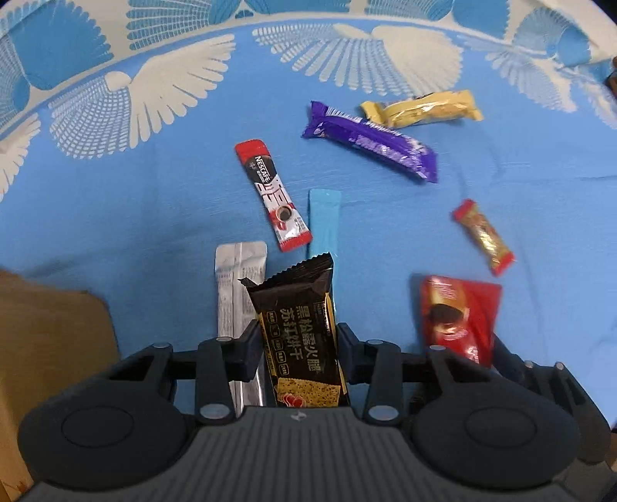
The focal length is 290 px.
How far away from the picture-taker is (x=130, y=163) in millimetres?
227

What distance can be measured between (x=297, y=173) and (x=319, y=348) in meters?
0.143

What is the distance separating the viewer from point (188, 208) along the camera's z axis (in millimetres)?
216

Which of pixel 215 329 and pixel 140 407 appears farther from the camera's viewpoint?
pixel 215 329

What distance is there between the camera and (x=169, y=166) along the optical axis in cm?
22.5

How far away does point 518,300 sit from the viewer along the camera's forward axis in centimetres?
19.9

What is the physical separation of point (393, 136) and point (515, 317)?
0.620 feet

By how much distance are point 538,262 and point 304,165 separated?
0.796 feet

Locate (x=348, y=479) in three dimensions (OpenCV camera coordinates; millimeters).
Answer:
(8, 40, 40)

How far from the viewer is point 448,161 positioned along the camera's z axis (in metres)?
0.229

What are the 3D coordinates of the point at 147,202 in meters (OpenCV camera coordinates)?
(-0.131, -0.047, 0.217)

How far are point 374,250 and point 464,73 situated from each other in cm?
27.6

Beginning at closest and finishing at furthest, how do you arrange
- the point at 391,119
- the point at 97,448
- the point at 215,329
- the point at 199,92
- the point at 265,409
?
the point at 97,448 → the point at 265,409 → the point at 215,329 → the point at 391,119 → the point at 199,92

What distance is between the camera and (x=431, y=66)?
0.855ft

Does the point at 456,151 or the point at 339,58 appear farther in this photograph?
the point at 339,58

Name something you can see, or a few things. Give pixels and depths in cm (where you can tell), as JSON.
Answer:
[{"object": "purple bar", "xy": [370, 141], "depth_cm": 21.2}, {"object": "small red-gold candy bar", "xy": [484, 238], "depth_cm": 21.1}, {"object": "brown cardboard box", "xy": [46, 347]}, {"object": "blue cloth", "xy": [154, 200], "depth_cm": 21.8}, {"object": "silver sachet", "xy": [239, 277]}, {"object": "yellow packet", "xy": [422, 108], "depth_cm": 21.5}]

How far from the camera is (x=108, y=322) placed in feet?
0.632

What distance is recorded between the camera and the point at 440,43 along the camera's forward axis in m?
0.273
